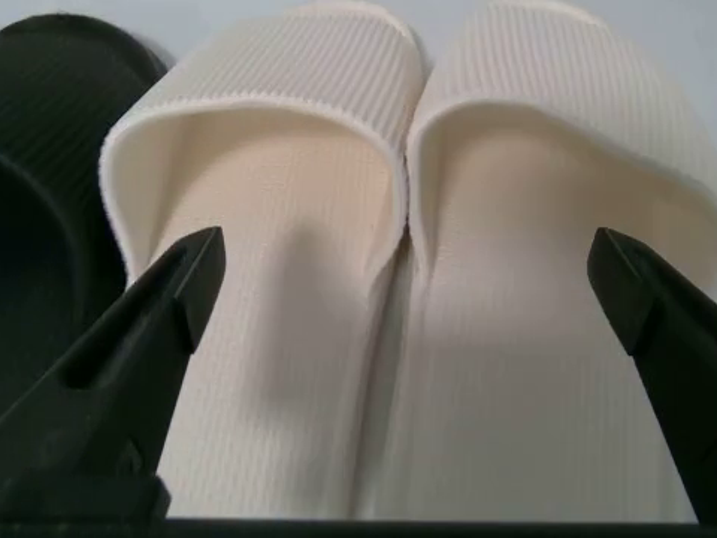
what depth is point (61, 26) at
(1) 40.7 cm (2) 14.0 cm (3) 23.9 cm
(3)
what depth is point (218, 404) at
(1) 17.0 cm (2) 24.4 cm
(1)
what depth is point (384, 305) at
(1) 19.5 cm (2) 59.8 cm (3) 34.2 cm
(1)
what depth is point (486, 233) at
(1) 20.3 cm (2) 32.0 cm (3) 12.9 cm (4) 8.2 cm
(1)
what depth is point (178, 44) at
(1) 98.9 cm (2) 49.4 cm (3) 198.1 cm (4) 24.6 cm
(4)
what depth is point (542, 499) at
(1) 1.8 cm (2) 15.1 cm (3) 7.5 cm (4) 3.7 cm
(2)
